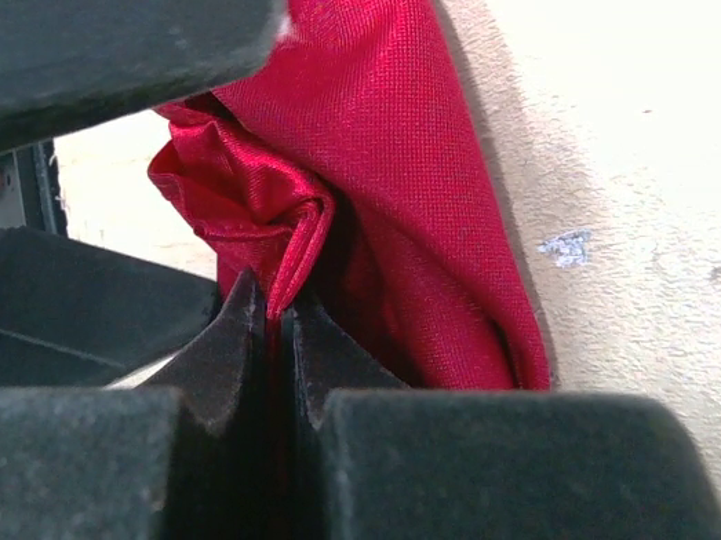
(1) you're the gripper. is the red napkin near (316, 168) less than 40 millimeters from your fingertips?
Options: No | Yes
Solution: No
